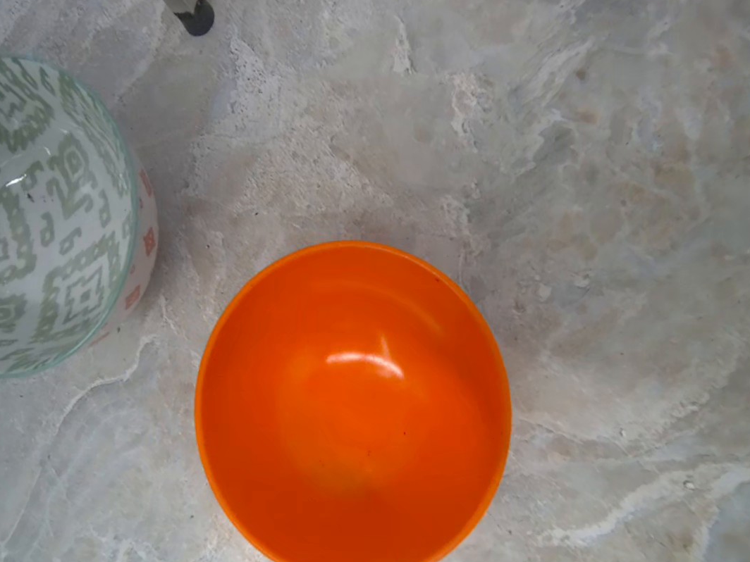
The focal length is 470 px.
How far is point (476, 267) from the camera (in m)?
0.214
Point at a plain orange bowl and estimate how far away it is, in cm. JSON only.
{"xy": [352, 414], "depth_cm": 21.5}
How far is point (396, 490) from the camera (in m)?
0.205
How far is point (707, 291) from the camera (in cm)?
19.9
